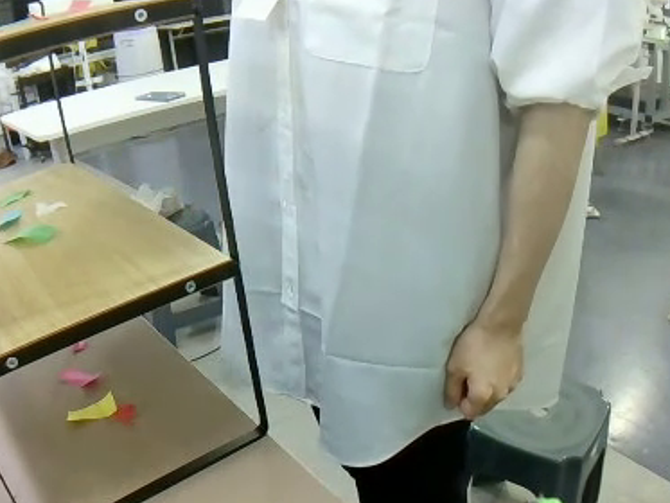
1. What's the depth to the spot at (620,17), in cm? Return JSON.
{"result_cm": 44.3}
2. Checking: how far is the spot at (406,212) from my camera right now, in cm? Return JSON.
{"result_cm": 54.2}
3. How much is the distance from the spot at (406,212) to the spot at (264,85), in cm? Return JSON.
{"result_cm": 18.7}
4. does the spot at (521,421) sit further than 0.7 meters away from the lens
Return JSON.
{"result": true}
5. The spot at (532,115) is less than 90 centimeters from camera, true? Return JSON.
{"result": true}
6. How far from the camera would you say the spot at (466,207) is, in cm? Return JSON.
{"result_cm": 53.3}
